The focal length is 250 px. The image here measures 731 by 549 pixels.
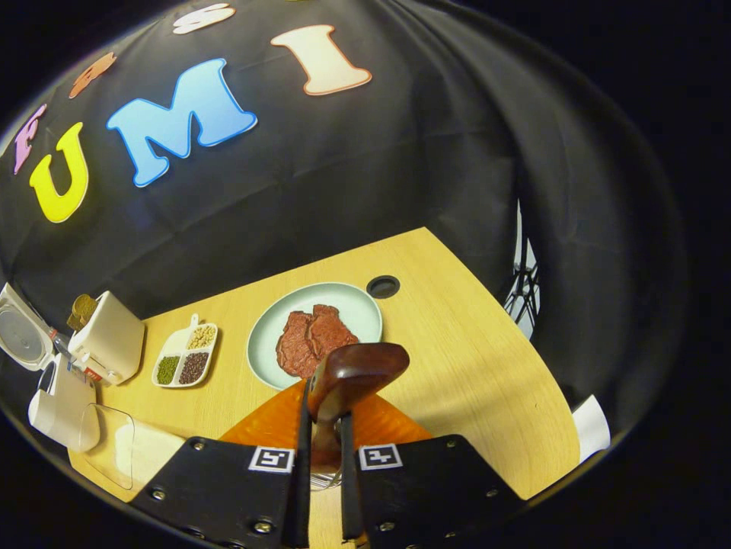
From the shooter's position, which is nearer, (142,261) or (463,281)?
(463,281)

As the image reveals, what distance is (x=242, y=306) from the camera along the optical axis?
0.45 metres

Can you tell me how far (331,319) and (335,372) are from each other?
283 mm

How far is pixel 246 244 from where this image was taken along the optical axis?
55.1cm

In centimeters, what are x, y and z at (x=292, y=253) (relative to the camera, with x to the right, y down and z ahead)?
(-18.5, -6.1, 60.2)

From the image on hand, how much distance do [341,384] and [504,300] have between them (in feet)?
2.84

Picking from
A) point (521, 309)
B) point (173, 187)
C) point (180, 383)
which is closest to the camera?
point (180, 383)

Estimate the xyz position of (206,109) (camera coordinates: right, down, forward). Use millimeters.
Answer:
(-324, -426, 334)

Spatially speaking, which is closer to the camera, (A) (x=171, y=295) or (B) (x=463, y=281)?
(B) (x=463, y=281)

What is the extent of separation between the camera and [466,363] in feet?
0.85

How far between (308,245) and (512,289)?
27.44 inches

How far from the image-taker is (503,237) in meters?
0.58

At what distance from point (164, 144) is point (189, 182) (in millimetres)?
139

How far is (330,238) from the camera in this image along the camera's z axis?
1.979 feet

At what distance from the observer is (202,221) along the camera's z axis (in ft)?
1.58

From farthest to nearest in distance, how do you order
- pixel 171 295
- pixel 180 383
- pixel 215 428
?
1. pixel 171 295
2. pixel 180 383
3. pixel 215 428

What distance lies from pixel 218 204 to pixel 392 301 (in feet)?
1.50

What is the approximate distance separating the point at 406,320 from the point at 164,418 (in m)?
0.46

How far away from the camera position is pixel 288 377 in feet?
0.94

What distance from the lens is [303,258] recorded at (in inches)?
24.29

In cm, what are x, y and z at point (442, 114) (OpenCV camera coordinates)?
(20.2, -42.0, 44.0)

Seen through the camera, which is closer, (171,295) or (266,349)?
(266,349)

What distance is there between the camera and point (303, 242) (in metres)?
0.59
